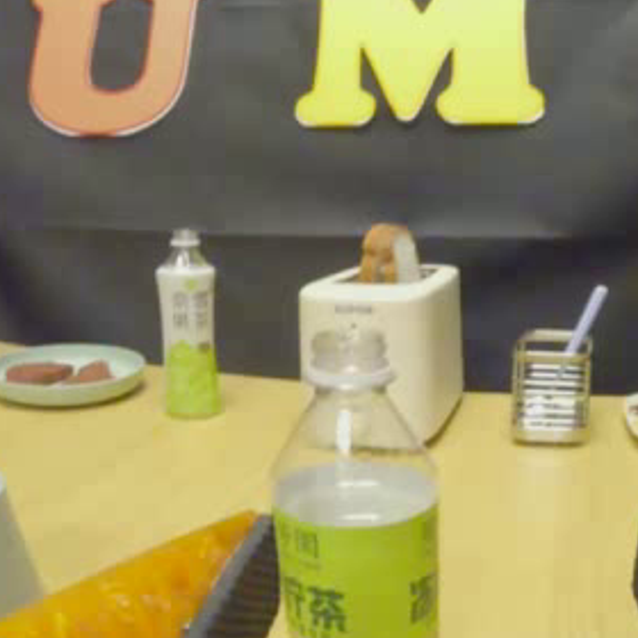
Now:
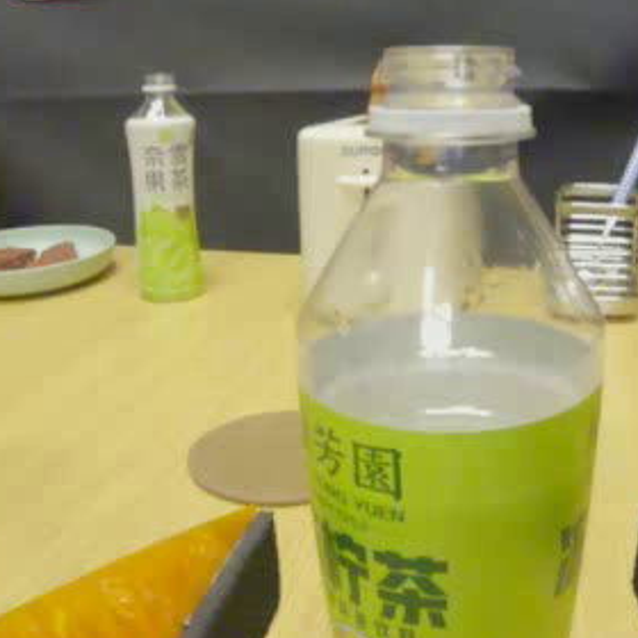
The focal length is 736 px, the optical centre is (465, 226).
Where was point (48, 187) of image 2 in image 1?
[84, 308]
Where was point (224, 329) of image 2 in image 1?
[237, 443]
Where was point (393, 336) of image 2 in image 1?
[322, 472]
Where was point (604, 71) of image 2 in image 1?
[577, 221]
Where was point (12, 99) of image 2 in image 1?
[52, 223]
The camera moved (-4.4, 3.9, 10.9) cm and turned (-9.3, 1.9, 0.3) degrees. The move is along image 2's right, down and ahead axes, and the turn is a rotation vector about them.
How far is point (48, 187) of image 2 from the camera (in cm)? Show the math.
In image 1: (84, 308)
Lens distortion: too large to triangulate
Estimated depth ≈ 86.1 cm
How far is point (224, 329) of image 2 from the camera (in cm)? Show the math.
In image 1: (237, 443)
Lens distortion: too large to triangulate
Estimated depth ≈ 54.3 cm
